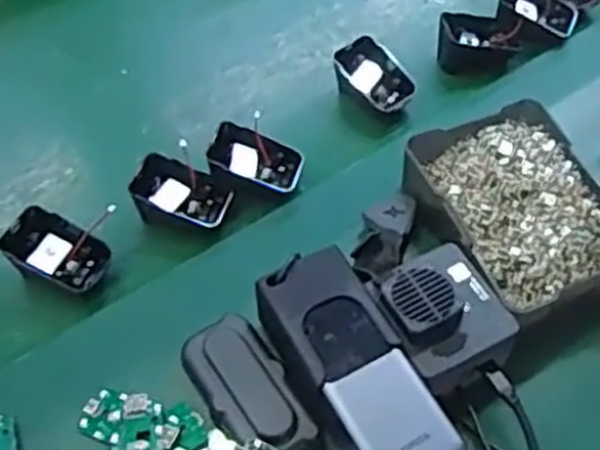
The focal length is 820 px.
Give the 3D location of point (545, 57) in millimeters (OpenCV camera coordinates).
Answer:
(213, -146, 701)

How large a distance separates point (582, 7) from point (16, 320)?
0.547m

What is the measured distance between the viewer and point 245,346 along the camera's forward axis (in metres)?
0.522

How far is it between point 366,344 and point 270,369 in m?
0.066

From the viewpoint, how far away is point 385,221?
0.577 metres

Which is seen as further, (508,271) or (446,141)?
(446,141)

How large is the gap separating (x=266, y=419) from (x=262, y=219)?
0.566 ft

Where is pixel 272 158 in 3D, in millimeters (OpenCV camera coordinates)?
(-20, -51, 620)

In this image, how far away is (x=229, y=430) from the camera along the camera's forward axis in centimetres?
49.1

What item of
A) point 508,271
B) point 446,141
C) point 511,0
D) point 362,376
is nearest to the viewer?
point 362,376

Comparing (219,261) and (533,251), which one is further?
(219,261)

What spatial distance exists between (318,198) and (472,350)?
0.189 meters

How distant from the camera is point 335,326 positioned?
485mm

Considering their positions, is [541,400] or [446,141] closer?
[541,400]

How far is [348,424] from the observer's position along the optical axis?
0.456m

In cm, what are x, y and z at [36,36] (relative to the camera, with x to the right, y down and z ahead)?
(-24.4, -17.5, 77.5)

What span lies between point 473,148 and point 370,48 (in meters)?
0.142

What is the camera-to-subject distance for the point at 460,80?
70.0 cm

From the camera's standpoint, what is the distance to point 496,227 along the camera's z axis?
21.94 inches

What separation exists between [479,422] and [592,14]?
16.56 inches

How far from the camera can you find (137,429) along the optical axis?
19.58 inches

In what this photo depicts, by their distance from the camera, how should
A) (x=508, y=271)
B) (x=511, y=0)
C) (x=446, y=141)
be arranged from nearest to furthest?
(x=508, y=271) < (x=446, y=141) < (x=511, y=0)

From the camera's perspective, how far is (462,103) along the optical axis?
69.2 centimetres
